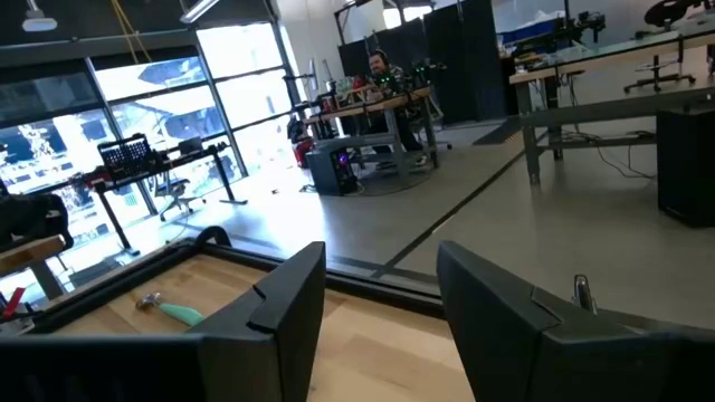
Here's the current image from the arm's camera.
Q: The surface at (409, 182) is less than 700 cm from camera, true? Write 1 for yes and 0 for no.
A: 1
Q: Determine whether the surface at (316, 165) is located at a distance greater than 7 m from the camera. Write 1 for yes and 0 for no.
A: 0
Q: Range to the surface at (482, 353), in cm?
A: 8.1 cm.
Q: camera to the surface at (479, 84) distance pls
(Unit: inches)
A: 173.0 in.
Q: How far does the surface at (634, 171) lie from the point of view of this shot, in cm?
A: 262.1 cm.
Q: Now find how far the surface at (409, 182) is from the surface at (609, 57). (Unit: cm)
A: 186.2 cm.
